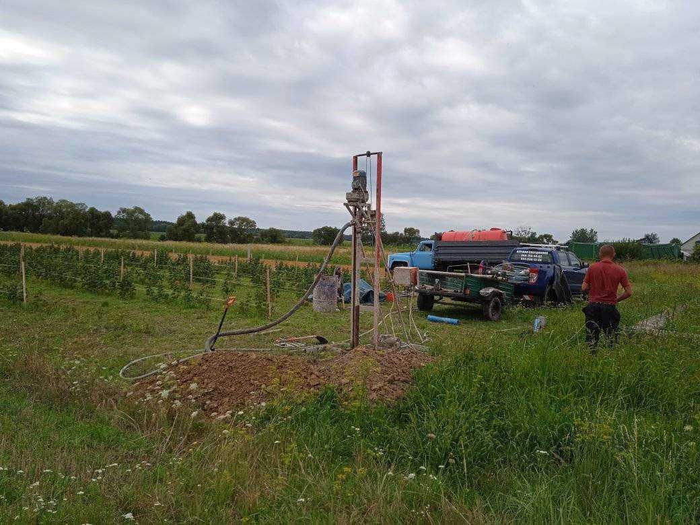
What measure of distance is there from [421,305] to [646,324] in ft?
18.9

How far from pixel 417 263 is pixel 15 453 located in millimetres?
18330

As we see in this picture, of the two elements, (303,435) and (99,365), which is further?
(99,365)

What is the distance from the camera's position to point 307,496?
328 centimetres

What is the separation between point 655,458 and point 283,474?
278cm

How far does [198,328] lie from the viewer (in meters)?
10.2

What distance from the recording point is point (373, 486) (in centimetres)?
333

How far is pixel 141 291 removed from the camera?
55.6 ft

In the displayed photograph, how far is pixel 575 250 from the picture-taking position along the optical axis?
134ft

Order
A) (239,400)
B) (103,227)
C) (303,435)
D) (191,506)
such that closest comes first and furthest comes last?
1. (191,506)
2. (303,435)
3. (239,400)
4. (103,227)

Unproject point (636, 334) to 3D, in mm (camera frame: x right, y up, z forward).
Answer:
(4041, -1021, 6953)

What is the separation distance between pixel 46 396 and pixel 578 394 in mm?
5505

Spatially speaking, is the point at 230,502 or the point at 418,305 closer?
the point at 230,502

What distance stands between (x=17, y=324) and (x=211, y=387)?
6929 millimetres

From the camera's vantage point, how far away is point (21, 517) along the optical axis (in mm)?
2910

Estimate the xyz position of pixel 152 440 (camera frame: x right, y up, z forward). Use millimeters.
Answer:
(-1732, -1561, 4320)

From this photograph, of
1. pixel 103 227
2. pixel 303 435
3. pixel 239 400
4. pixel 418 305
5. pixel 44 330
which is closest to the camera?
pixel 303 435

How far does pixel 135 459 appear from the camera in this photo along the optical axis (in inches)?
156

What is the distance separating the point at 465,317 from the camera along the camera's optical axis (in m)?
12.4

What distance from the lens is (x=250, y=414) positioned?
468 centimetres

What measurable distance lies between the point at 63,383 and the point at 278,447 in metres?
2.95

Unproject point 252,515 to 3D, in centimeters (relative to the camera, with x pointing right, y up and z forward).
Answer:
(-62, -160, 312)

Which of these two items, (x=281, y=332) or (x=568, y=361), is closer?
(x=568, y=361)
